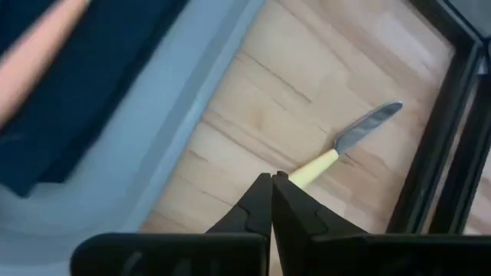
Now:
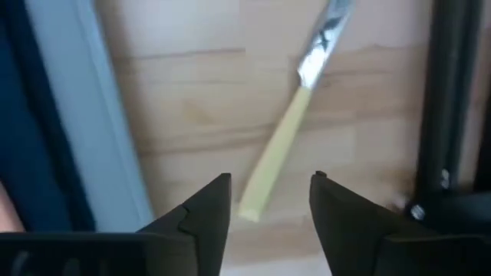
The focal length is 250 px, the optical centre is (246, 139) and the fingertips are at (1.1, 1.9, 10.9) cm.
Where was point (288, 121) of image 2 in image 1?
[314, 167]
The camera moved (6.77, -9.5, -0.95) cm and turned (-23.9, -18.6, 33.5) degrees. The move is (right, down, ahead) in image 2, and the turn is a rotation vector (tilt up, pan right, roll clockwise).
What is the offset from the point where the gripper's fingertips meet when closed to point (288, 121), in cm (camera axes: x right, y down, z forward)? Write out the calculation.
Match in image 1: (314, 167)
Lens distortion: small
Without the rotation = (314, 167) rotated by (23.9, 18.6, -33.5) degrees = (391, -22)
Disparity in y = -22 − 121 = -143 px
Pixels from centre = -22 − 139 = -161 px
Depth = (focal length × move down − pixels from centre × move ahead) / disparity = (250 × (-9.5) − (-161) × (-0.95)) / (-143) = (-2375 − 152.95) / (-143) = -2527.95 / (-143) = 17.7 cm
Right of the camera = (x − centre x) × depth / focal length = (288 − 246) × 17.7 / 250 = 3.0 cm
Down from the camera = (y − centre y) × depth / focal length = (121 − 139) × 17.7 / 250 = -1.3 cm
Offset = (right, down, depth) − fingertips = (3.0, -1.3, 17.7) − (1.1, 1.9, 10.9) = (1.9, -3.2, 6.8) cm
If I closed now, would that point be between the fingertips? no
